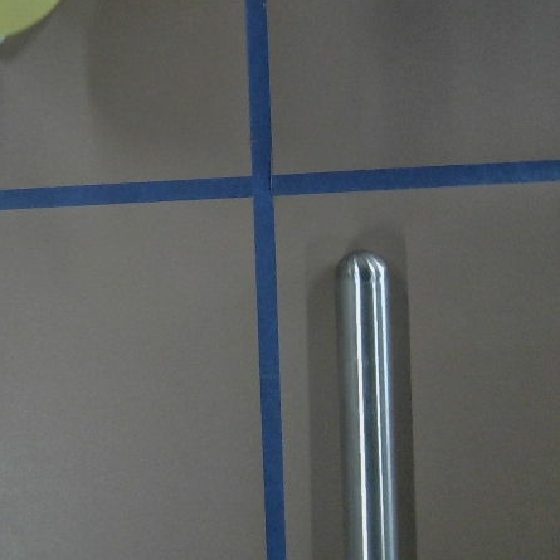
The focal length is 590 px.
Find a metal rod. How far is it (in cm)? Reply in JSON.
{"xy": [364, 277], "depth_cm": 26.5}
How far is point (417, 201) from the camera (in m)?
0.28
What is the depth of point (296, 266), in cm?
28.2
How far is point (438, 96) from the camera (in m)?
0.27
